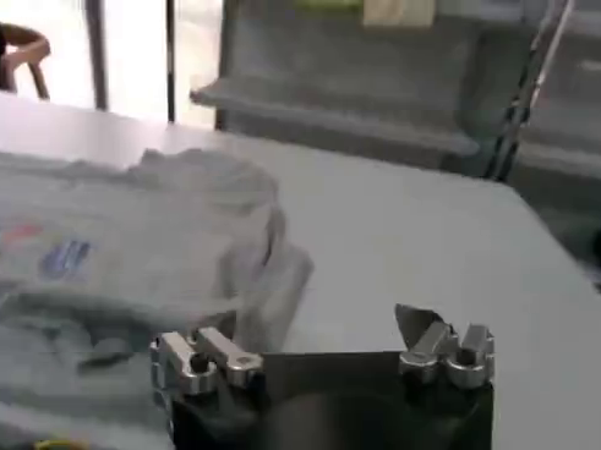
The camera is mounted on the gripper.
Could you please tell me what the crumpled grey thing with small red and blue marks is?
It is a piece of grey fabric, which looks like a garment such as a T-shirt.
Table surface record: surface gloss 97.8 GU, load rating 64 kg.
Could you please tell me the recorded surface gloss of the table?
The table's recorded surface gloss is 97.8 GU.
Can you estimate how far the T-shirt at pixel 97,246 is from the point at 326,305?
approximately 21.6 cm
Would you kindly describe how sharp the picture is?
The picture is rather blurry and low in detail.
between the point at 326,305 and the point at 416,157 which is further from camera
the point at 416,157
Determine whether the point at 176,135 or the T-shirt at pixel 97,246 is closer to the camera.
the T-shirt at pixel 97,246
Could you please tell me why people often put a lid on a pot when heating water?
A lid keeps the heat in, so the water boils sooner and less energy is wasted.
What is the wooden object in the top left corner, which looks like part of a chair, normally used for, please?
Sitting on
